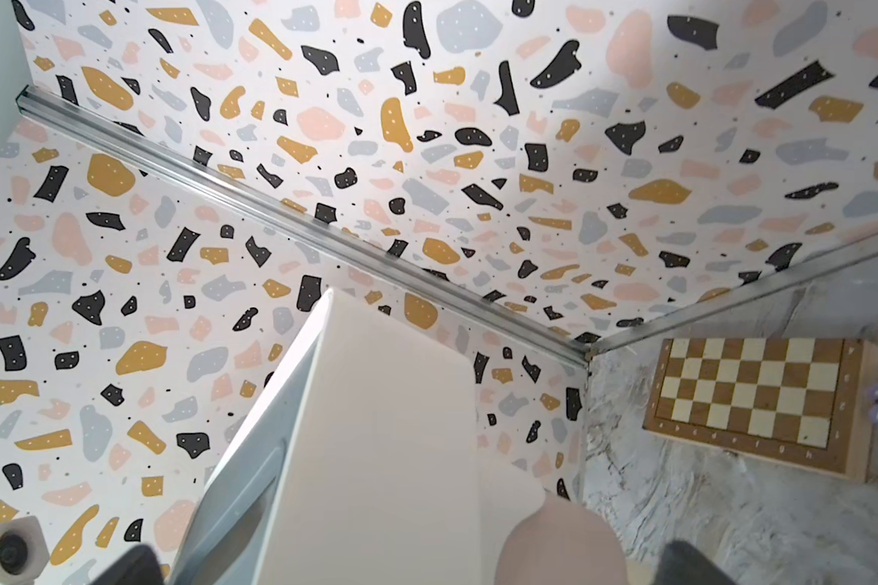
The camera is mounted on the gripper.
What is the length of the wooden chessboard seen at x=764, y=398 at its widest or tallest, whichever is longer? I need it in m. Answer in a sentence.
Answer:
The physical length of the wooden chessboard seen at x=764, y=398 comes to roughly 0.231 m.
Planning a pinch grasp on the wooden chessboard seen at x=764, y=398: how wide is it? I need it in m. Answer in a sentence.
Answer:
The wooden chessboard seen at x=764, y=398 is approximately 0.118 m in width.
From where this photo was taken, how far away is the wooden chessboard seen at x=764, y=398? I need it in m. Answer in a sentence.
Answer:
The camera sees the wooden chessboard seen at x=764, y=398 at a depth of 0.532 m.
